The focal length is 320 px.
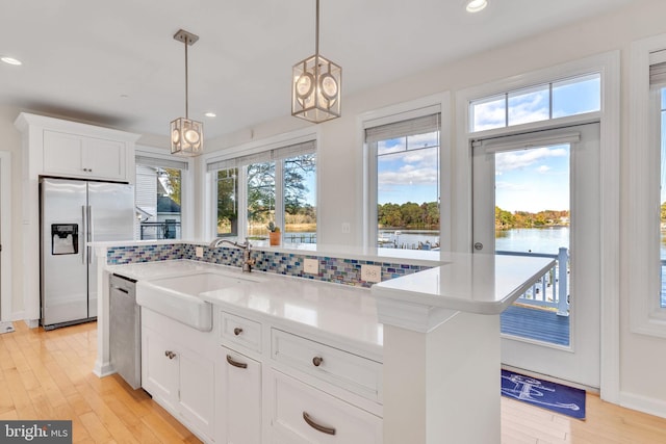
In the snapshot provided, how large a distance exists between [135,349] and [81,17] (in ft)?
7.63

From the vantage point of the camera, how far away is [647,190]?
6.87 ft

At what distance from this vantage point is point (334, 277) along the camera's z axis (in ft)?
5.96

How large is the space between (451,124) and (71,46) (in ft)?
10.6

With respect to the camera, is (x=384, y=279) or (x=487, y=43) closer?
(x=384, y=279)

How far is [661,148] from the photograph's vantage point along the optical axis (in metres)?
2.09

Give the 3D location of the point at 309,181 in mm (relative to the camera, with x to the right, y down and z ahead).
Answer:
(-311, -539, 4312)

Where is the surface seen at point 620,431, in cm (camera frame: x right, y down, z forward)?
(169, 123, 190)

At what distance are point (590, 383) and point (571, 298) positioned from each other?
59 centimetres

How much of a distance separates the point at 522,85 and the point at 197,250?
3.02 meters

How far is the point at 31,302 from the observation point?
3.78 metres

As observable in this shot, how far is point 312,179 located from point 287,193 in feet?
1.71

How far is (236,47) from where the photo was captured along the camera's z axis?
2.67m

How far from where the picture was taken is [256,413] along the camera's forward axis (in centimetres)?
133

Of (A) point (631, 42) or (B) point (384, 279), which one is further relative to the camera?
(A) point (631, 42)

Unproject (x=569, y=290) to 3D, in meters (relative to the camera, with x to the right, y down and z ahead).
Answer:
(1.79, 0.52, 2.46)

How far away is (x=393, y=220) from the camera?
3.42 m

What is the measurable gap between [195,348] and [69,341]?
269cm

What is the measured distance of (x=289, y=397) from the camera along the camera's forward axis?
121cm

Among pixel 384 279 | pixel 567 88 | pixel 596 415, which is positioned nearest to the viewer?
pixel 384 279

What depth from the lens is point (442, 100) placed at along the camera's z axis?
296 centimetres

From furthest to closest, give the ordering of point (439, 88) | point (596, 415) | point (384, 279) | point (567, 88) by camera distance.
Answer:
1. point (439, 88)
2. point (567, 88)
3. point (596, 415)
4. point (384, 279)

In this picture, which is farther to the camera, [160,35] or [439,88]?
[439,88]
